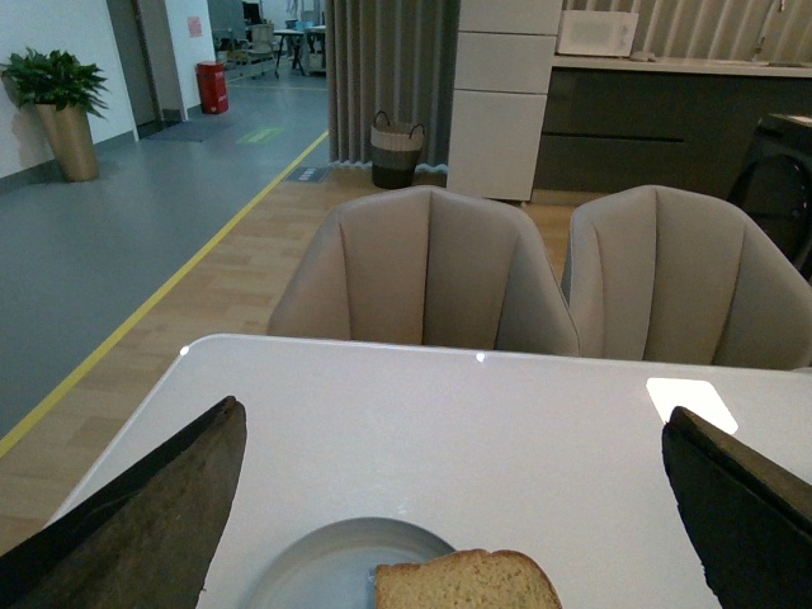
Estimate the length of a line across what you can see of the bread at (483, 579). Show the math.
Real size ≈ 13.6 cm
Endpoints: (374, 579), (548, 579)
Size in the image = 548 − 374 = 174 px
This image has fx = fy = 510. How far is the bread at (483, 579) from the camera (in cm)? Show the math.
Depth = focal length × real size ÷ size in the image = 510 × 13.6 ÷ 174 = 39.9 cm
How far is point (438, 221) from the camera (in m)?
0.800
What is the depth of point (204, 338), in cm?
77.0
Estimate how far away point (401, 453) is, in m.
0.567
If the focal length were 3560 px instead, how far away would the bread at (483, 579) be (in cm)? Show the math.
Depth = focal length × real size ÷ size in the image = 3560 × 13.6 ÷ 174 = 278.3 cm
